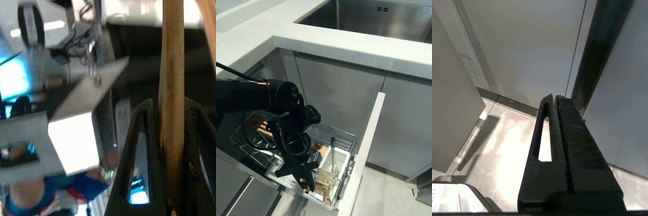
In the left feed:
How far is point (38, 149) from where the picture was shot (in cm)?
38.4

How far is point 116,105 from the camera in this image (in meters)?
0.36

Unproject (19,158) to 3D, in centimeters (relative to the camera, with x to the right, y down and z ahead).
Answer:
(-11.1, 6.4, 39.4)

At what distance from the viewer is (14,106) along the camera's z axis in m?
0.36

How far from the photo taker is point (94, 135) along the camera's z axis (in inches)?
14.61

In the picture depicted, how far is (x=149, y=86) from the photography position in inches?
14.11

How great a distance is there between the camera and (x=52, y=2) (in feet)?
2.18

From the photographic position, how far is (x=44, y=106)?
35.7 centimetres

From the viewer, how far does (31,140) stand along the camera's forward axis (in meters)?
0.37

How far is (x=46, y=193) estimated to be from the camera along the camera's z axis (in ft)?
4.78
